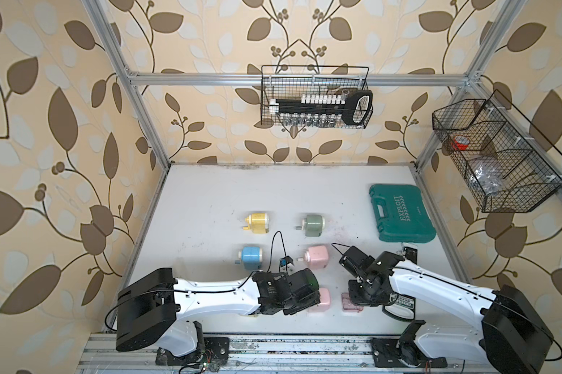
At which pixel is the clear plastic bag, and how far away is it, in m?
(481, 176), 0.714 m
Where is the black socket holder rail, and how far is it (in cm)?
(355, 105), 84.4 cm
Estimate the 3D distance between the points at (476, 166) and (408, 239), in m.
0.34
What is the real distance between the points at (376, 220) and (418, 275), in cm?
49.3
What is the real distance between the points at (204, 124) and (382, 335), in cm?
98.5
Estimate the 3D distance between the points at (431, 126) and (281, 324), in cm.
81.3
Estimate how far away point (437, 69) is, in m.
0.92
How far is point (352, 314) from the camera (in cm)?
82.6
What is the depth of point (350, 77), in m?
0.92
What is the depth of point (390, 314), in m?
0.81
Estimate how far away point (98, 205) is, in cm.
82.0
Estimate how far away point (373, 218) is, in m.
1.04
